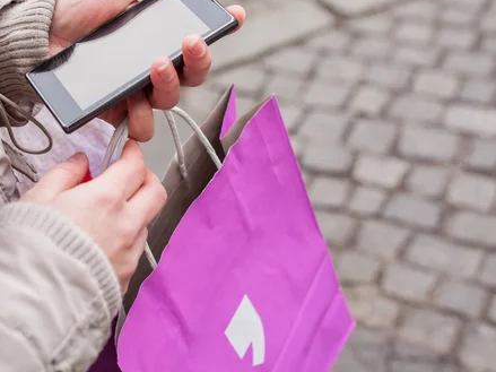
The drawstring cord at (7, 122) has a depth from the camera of 0.851 m.
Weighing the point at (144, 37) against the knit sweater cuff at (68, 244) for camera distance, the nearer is the knit sweater cuff at (68, 244).
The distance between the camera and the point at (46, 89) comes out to 0.837 m.
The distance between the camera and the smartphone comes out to 0.847 m.
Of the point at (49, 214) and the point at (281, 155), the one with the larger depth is the point at (281, 155).
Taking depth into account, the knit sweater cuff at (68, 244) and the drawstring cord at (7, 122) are 0.167 m apart.
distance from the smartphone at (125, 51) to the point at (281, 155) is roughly 0.147 m
